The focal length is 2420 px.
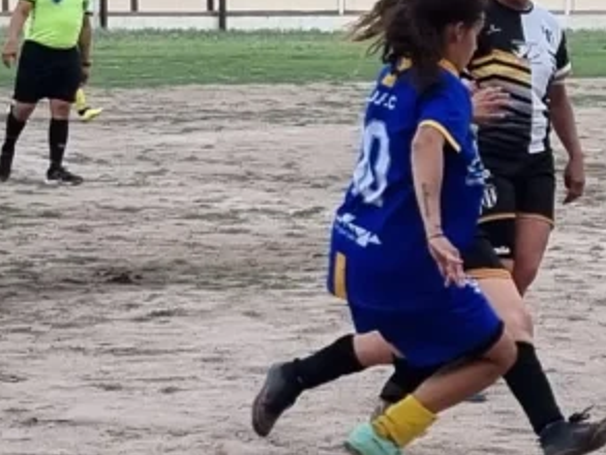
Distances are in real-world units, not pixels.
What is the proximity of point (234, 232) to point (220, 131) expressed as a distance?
25.2ft

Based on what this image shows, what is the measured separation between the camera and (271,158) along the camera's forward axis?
744 inches

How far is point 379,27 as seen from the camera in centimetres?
647

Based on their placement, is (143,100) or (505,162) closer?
(505,162)

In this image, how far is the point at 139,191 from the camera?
1656cm

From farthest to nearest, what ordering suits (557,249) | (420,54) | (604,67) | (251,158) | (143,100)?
(604,67) → (143,100) → (251,158) → (557,249) → (420,54)

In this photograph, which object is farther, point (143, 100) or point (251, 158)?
point (143, 100)

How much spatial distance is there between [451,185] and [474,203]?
12 centimetres

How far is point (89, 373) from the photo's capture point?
911 cm

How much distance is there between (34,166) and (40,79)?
1.35 m

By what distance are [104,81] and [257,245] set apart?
54.1 ft

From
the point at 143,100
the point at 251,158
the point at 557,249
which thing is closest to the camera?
the point at 557,249

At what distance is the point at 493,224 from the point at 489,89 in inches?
31.3

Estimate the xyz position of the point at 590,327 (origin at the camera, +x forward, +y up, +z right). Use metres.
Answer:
(10.22, -0.43, 1.22)

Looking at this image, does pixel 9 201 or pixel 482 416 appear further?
pixel 9 201

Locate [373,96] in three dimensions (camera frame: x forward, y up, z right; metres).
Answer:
(6.49, 0.35, 0.19)

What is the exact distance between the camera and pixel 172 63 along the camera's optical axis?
34.7m

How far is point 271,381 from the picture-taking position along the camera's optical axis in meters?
7.26

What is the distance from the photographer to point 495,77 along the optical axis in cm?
825

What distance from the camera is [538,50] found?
27.8 ft

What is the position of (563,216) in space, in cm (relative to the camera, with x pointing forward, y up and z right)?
(1474, 7, 159)

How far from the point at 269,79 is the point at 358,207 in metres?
23.7

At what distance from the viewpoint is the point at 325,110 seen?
24.2 meters
